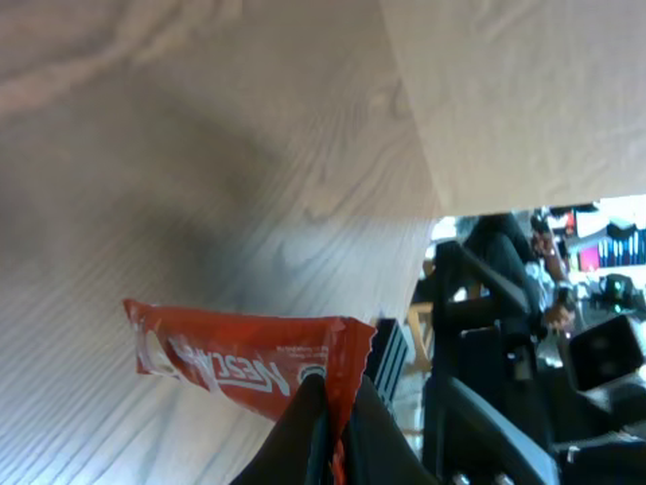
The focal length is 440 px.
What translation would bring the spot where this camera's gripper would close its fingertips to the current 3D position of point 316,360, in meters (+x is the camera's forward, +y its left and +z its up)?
(0.011, 0.002, 0.005)

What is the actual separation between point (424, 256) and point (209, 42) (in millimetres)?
519

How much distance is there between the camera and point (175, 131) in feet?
1.010

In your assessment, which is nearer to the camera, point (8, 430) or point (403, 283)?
point (8, 430)

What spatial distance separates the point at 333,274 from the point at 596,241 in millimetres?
2105

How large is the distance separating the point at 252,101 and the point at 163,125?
106 mm

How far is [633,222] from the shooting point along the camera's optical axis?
204.0 cm

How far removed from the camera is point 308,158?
0.456 metres

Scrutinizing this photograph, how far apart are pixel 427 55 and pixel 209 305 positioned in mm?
561

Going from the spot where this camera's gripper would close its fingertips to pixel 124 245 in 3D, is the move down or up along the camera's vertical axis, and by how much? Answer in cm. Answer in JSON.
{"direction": "up", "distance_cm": 3.2}

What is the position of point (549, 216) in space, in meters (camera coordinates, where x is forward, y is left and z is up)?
(2.002, -1.053, 0.122)

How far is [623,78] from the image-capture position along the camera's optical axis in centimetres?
61.5

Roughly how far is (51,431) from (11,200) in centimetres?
11.8

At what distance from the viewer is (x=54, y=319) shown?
0.228m

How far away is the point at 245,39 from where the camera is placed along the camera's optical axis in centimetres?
38.1

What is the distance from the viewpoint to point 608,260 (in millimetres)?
2189

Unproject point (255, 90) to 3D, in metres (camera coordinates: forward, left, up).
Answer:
(0.389, 0.060, 0.134)

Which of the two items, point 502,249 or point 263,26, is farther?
point 502,249

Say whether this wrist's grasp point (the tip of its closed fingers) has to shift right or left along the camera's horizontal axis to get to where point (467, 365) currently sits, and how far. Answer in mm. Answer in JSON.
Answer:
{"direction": "right", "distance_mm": 94}

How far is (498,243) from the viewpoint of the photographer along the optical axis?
1631 mm

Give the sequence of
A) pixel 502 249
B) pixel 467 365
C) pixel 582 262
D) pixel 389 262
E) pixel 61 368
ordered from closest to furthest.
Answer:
pixel 61 368, pixel 467 365, pixel 389 262, pixel 502 249, pixel 582 262

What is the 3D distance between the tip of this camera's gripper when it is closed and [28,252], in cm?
19.6

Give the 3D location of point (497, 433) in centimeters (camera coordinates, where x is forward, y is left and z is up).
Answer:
(20.1, -8.1, -8.9)

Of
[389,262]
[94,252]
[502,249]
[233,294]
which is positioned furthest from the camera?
[502,249]

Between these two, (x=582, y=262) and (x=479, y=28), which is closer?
(x=479, y=28)

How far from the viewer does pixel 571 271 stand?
86.07 inches

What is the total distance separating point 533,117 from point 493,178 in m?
0.125
